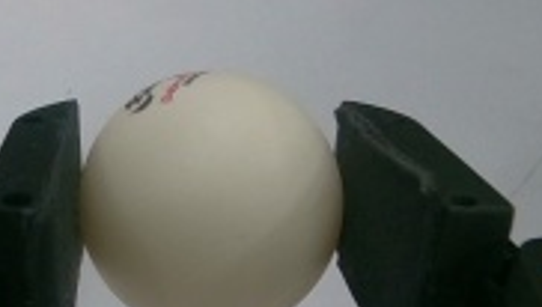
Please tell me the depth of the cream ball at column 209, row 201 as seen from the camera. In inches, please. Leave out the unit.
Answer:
3.8
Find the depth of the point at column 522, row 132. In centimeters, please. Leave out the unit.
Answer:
38.3
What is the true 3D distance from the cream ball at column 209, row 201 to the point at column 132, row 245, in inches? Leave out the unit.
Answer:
0.6
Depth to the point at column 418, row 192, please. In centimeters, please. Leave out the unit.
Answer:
8.9
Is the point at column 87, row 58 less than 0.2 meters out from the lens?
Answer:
no
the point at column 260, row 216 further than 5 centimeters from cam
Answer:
yes
